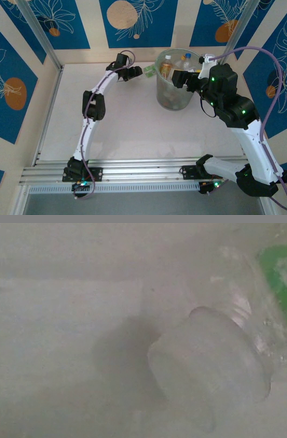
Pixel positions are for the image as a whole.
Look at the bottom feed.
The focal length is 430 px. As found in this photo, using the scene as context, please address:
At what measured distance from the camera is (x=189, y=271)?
14.8cm

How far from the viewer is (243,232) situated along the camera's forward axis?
5.60 inches

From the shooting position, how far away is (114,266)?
5.41 inches

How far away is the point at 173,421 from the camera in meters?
0.146

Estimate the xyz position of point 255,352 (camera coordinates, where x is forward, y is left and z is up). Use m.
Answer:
(0.114, -0.031, -0.006)

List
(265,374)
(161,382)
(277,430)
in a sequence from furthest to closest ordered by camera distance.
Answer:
(277,430), (161,382), (265,374)

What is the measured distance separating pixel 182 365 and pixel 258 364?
0.021 meters

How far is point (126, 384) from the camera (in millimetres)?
139

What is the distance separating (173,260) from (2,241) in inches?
2.08

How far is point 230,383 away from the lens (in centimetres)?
10.8

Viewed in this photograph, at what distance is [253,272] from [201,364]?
36mm

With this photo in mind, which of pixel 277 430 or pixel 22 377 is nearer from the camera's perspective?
pixel 22 377

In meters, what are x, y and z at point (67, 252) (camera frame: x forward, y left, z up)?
(0.131, 0.022, 0.023)

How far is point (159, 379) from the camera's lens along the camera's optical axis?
13.4cm

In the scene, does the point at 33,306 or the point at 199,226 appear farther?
the point at 199,226

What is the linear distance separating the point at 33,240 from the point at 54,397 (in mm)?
46

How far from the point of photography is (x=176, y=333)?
4.59 inches
